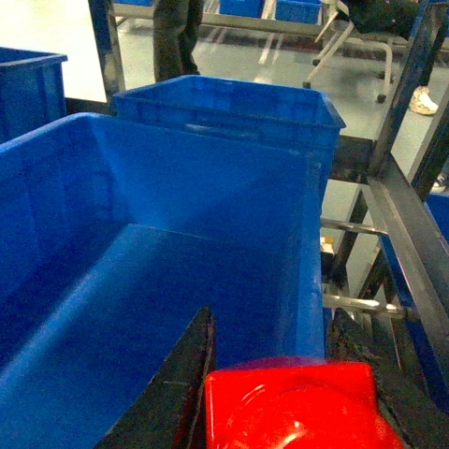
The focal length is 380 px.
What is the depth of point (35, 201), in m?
0.42
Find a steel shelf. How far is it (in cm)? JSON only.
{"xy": [418, 271], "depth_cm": 56.2}
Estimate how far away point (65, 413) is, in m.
0.33
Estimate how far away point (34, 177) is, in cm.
41.4
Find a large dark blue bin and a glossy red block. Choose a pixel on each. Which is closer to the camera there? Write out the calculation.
Large dark blue bin: pixel (73, 280), depth ≈ 46.1 cm
Glossy red block: pixel (292, 407), depth ≈ 6.4 cm
Depths: 6.4 < 46.1
Closer: glossy red block
